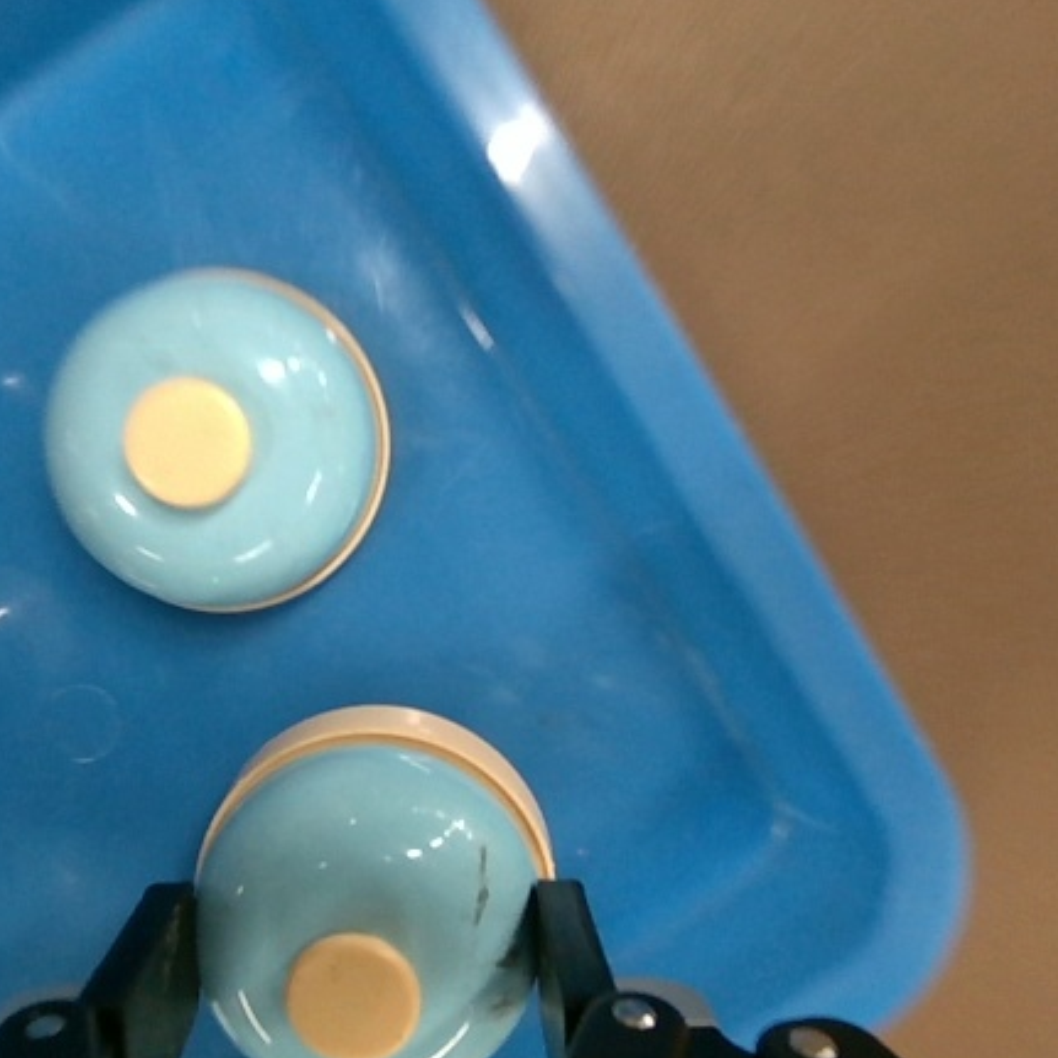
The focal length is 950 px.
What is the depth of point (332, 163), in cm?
18.7
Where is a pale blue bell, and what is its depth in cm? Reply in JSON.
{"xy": [371, 946], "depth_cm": 13.6}
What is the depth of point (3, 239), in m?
0.185
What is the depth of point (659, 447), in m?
0.168
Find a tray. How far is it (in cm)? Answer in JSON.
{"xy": [718, 624], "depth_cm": 18.7}
